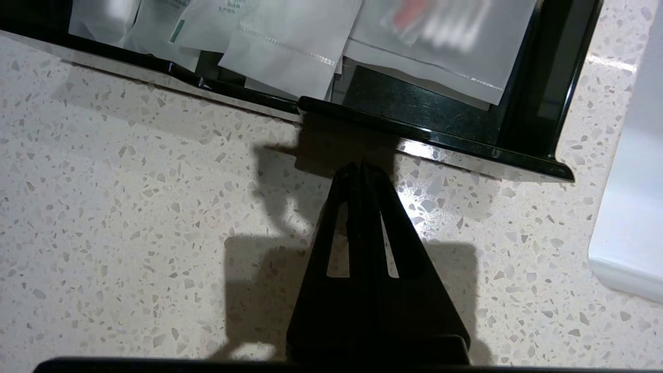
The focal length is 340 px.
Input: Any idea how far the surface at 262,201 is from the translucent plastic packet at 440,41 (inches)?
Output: 4.0 in
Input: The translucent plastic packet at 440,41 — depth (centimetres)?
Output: 13.2 cm
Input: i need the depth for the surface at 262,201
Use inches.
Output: 6.2 in
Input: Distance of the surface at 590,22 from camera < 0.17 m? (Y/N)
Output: Y
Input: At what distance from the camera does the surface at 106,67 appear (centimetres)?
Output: 14.2 cm
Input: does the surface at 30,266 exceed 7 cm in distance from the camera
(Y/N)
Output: Y
